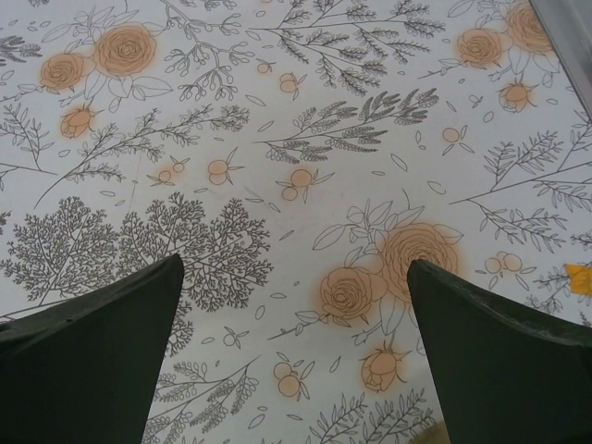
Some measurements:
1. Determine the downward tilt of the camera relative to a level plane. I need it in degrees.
about 75 deg
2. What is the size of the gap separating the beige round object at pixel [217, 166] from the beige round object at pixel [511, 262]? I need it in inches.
about 6.2 inches
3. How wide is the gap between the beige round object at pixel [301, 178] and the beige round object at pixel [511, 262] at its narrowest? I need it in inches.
about 4.3 inches
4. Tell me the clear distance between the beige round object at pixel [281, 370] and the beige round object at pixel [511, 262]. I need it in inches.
about 4.8 inches
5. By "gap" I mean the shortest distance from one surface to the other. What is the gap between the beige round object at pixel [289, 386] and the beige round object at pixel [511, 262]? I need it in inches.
about 4.8 inches
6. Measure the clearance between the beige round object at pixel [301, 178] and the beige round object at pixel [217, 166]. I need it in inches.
about 1.4 inches
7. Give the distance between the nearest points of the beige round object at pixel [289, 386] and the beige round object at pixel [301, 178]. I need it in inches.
about 3.9 inches
